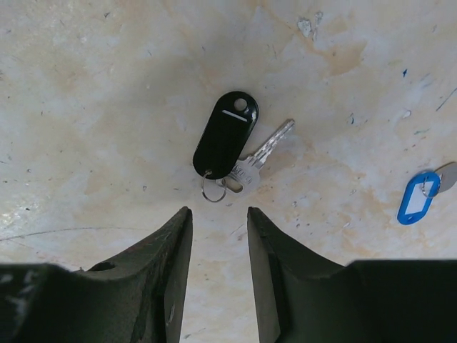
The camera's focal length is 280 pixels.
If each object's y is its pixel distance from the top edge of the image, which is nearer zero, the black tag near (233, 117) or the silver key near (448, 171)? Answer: the black tag
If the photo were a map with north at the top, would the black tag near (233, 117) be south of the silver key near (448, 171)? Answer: no
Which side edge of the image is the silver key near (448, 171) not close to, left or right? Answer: left
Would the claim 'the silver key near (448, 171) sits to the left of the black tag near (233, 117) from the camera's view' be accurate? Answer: no
